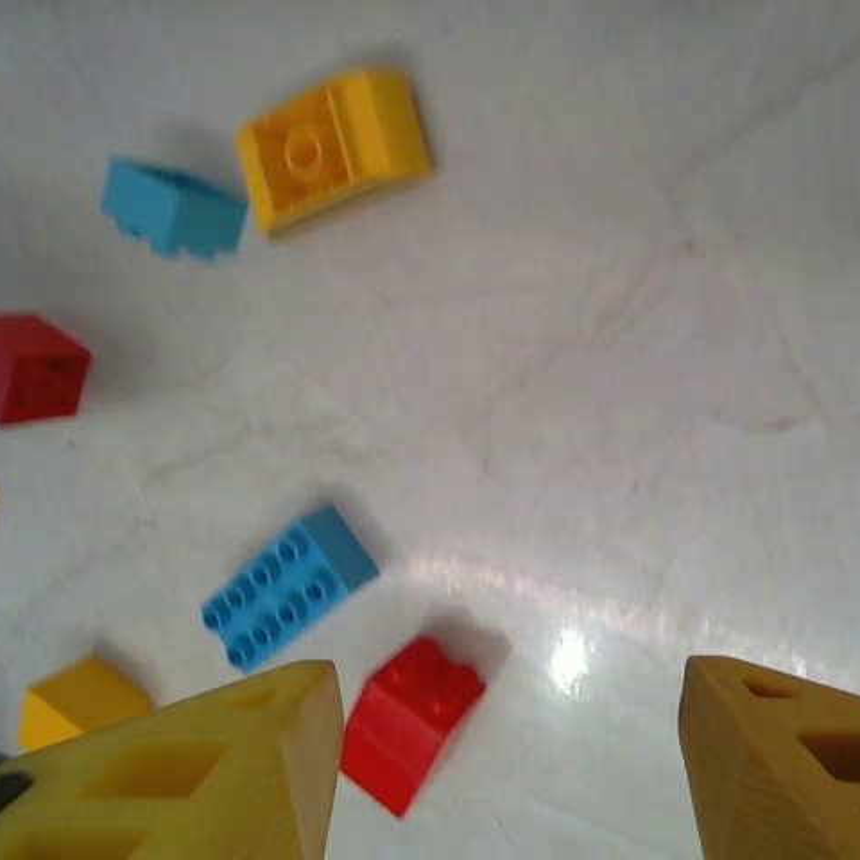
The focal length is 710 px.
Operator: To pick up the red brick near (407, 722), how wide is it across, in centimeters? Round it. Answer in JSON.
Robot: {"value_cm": 3}
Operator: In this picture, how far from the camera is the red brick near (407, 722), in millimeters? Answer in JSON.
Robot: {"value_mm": 217}
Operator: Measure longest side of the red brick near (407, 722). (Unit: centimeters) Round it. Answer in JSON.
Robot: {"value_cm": 5}
